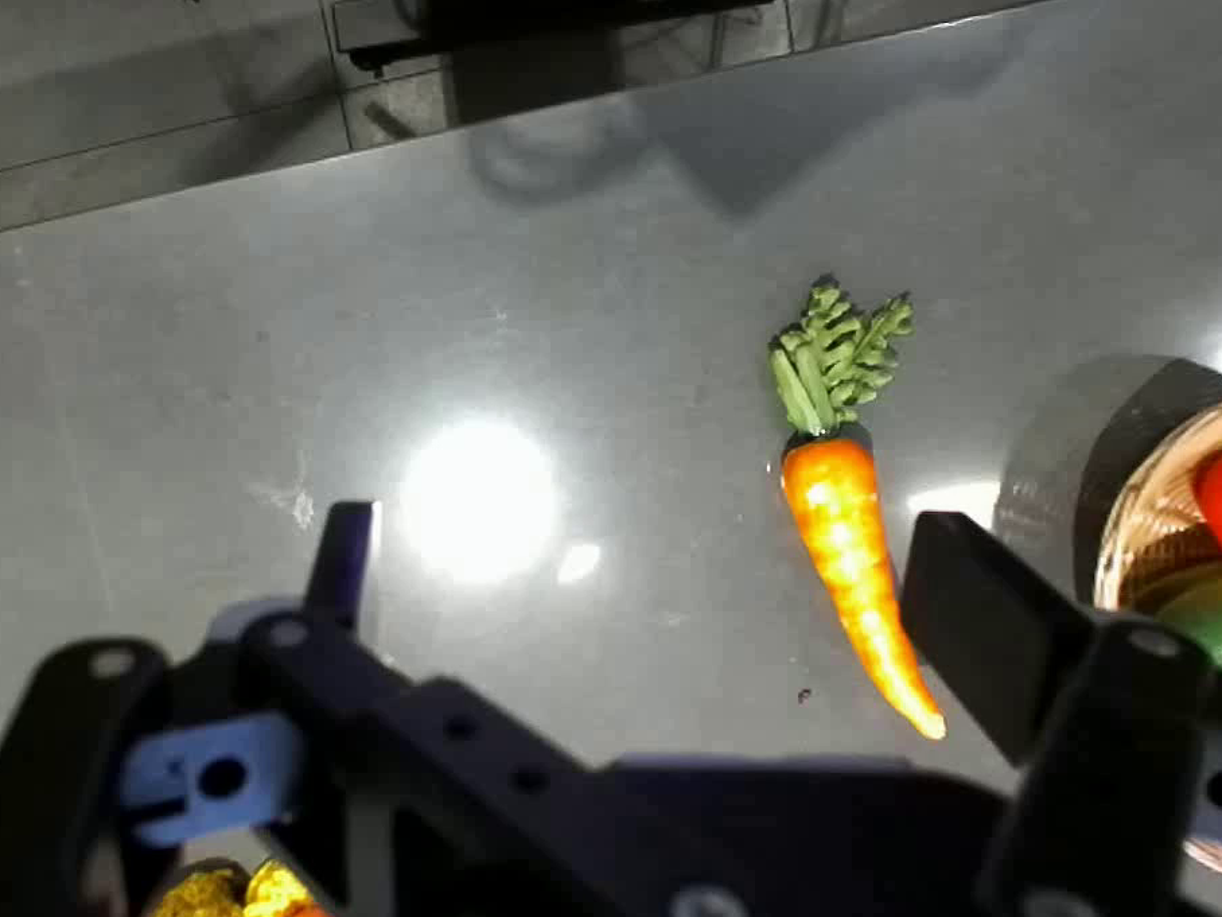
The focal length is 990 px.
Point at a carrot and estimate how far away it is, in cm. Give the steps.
Pixel: (832, 356)
Endpoints: (836, 286), (868, 675)
Span in pixels = √((868 − 836)² + (675 − 286)²) = 390 px
Real span ≈ 17.9 cm
Depth = focal length × real span ÷ span in pixels = 990 × 17.9 ÷ 390 = 45.4 cm
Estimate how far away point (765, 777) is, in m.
0.095
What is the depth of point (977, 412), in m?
0.470
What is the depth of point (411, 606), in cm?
52.3
